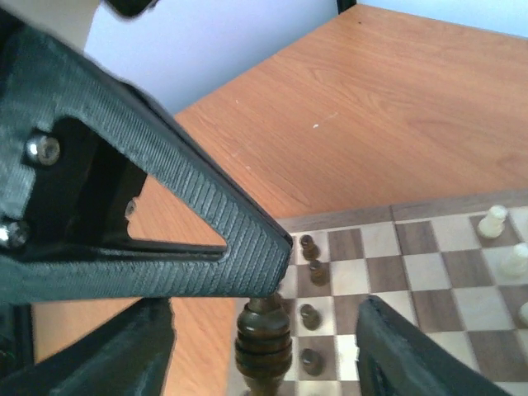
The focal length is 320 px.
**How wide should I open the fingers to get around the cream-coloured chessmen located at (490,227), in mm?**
18 millimeters

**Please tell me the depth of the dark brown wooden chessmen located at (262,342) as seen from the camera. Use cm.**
8.4 centimeters

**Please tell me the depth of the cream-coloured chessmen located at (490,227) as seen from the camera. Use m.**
0.248 meters

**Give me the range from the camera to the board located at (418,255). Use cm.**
26.1 centimeters

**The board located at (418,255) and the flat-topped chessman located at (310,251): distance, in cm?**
8.7 centimeters

